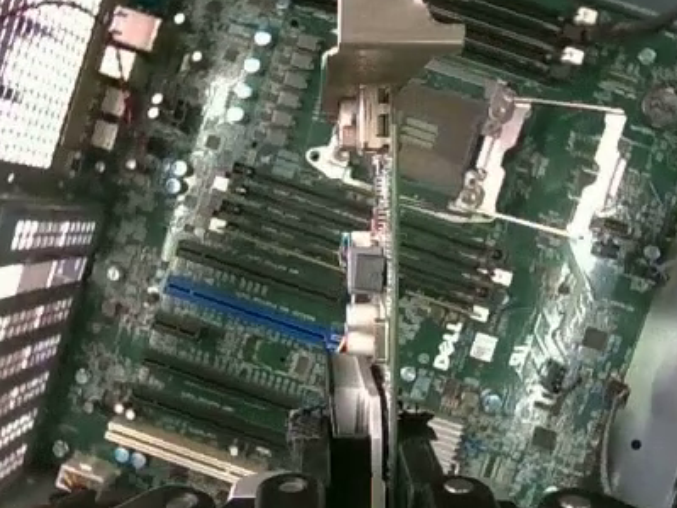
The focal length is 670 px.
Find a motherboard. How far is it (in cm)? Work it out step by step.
Position in the image: (550, 152)
Edges: (80, 163), (641, 323)
Size in the image = √((641 − 80)² + (323 − 163)²) = 583 px
Actual size ≈ 30.4 cm
Depth = focal length × actual size ÷ size in the image = 670 × 30.4 ÷ 583 = 34.9 cm
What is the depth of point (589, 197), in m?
0.30
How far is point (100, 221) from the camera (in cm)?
35.3
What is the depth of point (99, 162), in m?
0.35
